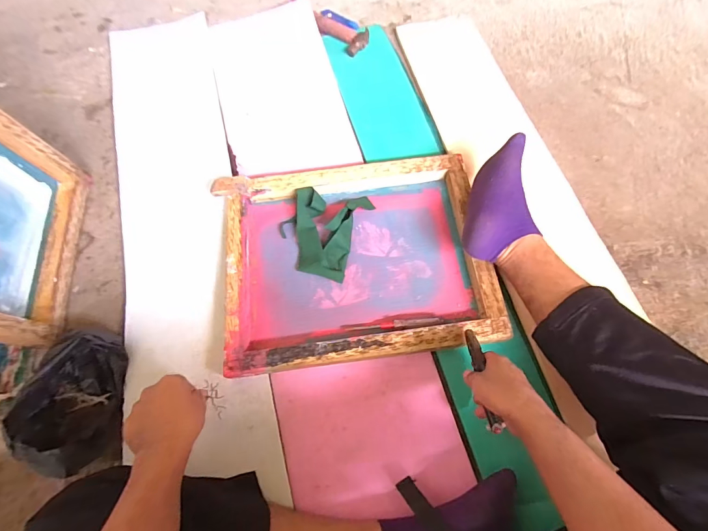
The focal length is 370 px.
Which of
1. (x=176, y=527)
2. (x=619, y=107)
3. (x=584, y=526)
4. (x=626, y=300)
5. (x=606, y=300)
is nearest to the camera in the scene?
(x=584, y=526)

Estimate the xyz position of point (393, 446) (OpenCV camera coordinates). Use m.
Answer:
(0.060, 0.277, 0.559)

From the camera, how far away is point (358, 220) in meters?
0.71

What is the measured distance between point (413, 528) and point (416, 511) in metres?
0.02

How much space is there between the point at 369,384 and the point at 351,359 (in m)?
0.05

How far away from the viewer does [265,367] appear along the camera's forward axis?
594 mm

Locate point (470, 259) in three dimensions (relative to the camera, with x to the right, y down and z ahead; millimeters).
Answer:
(207, -10, 652)

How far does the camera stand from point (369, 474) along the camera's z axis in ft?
1.78

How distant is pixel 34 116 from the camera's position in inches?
32.48

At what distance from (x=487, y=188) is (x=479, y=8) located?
1.950 ft

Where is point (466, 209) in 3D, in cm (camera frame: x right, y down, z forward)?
(20.8, -10.3, 67.8)

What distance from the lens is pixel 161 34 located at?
91.8 cm

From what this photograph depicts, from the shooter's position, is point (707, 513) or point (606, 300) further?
point (606, 300)

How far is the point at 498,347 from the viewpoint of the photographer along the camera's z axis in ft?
2.04

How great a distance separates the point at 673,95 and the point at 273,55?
902 mm

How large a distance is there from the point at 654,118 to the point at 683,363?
608mm

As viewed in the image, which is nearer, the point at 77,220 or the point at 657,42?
the point at 77,220

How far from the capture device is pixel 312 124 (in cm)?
81.8

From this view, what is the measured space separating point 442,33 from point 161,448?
39.51 inches

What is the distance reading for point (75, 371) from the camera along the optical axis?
59.5cm

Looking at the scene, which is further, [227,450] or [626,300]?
[626,300]

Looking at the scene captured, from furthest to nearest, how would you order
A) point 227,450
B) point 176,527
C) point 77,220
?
1. point 77,220
2. point 227,450
3. point 176,527

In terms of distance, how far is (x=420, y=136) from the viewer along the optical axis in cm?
78.2
